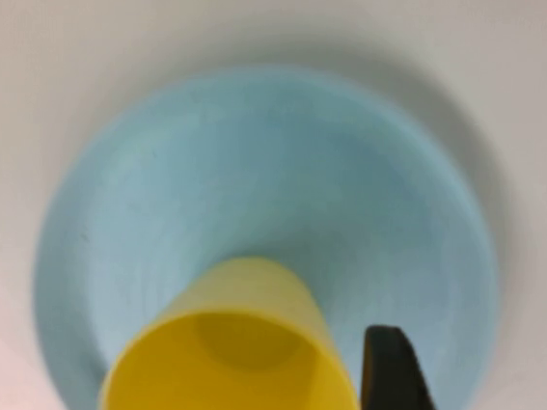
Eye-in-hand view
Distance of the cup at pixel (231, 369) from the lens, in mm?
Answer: About 270 mm.
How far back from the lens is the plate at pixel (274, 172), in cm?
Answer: About 26.1 cm.
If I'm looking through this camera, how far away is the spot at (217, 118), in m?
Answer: About 0.256 m.
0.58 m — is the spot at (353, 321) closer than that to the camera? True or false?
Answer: True.
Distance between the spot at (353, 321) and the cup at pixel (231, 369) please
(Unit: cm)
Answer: About 6.1 cm.
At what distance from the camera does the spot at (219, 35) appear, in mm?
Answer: About 253 mm.
